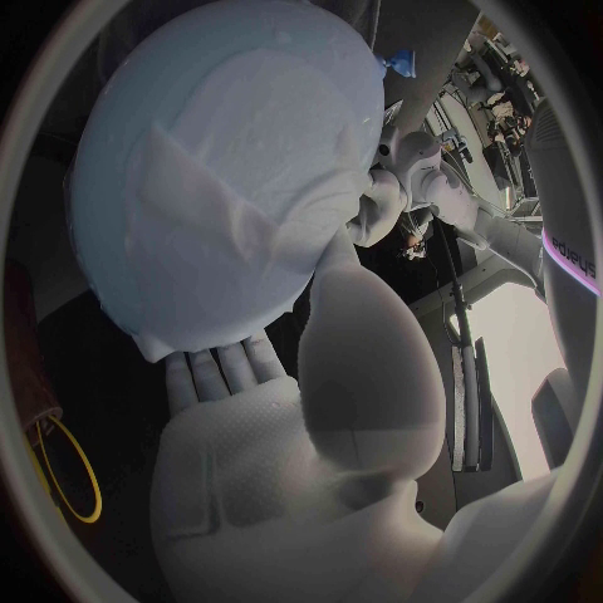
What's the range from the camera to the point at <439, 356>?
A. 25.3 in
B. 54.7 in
B
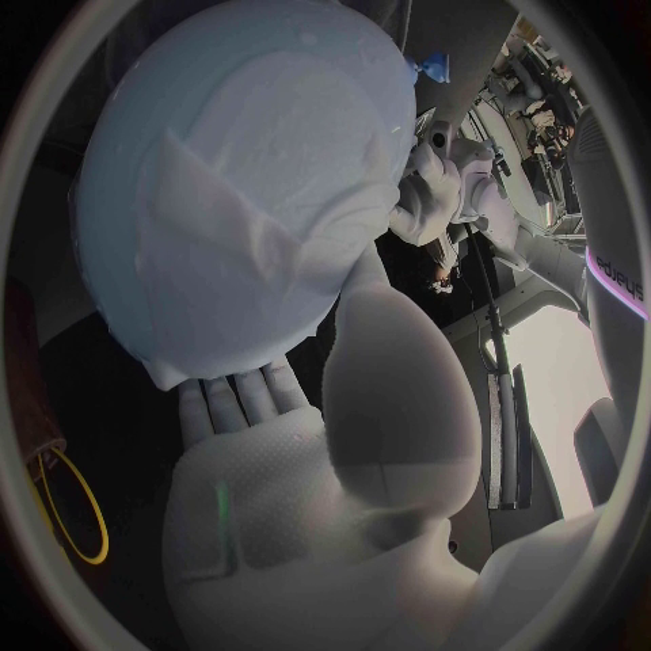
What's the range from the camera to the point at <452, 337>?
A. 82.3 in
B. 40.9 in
A
